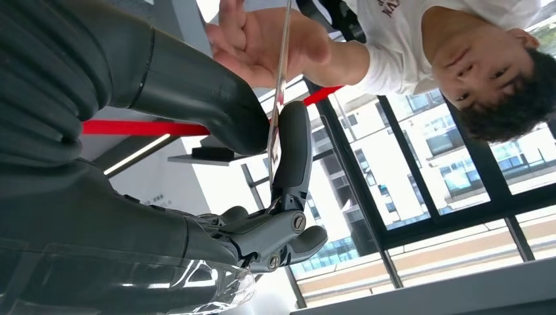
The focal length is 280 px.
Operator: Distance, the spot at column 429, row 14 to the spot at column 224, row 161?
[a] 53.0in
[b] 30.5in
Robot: b
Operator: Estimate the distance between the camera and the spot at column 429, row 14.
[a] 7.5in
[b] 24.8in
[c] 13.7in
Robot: b
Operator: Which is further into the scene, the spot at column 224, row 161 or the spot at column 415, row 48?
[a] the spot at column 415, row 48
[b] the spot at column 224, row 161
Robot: b
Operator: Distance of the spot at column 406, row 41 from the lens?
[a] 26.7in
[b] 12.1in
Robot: a
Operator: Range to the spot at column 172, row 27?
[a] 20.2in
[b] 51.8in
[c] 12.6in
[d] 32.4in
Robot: b
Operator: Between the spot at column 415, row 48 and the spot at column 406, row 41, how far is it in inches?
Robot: 1.1in
